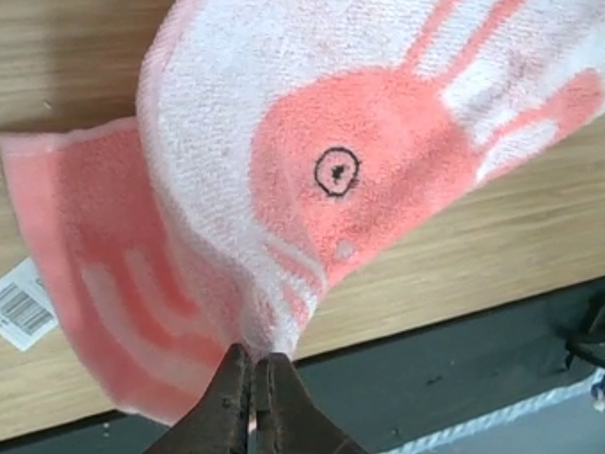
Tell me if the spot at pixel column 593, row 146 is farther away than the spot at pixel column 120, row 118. yes
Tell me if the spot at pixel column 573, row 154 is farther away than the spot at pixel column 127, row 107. yes
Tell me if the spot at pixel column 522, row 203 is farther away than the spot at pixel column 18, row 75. yes
